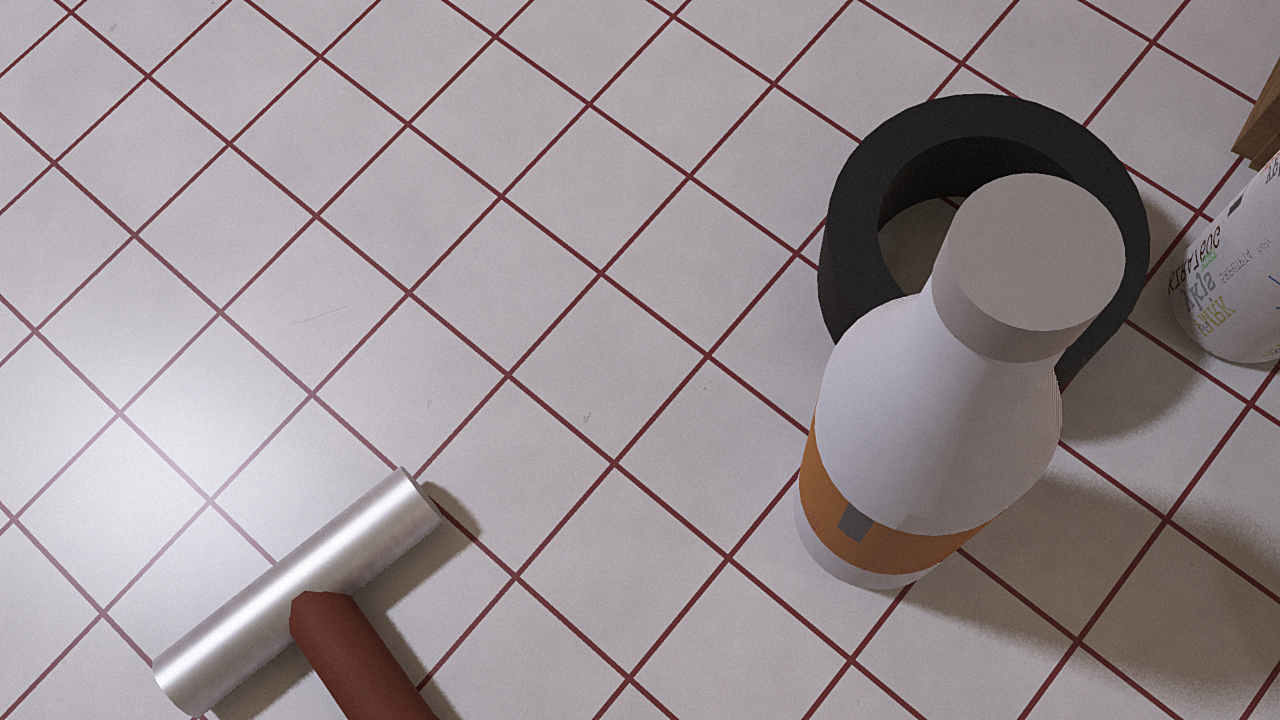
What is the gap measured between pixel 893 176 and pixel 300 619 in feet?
0.869

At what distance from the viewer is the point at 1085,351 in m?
0.372

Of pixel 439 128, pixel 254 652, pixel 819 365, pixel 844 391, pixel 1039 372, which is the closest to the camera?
pixel 1039 372

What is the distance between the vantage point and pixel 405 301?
0.451 meters

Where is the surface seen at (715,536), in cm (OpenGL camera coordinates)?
(2.8, -6.6, -41.0)

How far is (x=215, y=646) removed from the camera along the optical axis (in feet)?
1.263

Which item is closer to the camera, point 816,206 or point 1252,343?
point 1252,343

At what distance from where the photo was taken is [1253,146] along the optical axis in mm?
434

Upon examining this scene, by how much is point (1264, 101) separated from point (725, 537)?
27.1 cm

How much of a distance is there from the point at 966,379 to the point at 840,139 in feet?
0.858

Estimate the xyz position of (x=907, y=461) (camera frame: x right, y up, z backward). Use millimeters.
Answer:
(62, -24, -255)

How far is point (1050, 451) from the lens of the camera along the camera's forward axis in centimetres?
26.7

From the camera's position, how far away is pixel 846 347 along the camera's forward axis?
0.275m

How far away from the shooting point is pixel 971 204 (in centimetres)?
19.4

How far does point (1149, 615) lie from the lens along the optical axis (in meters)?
0.389

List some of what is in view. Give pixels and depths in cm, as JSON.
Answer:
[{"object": "hammer", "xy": [314, 614], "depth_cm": 38.7}]

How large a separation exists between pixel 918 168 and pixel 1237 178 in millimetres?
137

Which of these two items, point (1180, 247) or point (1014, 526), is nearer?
point (1014, 526)
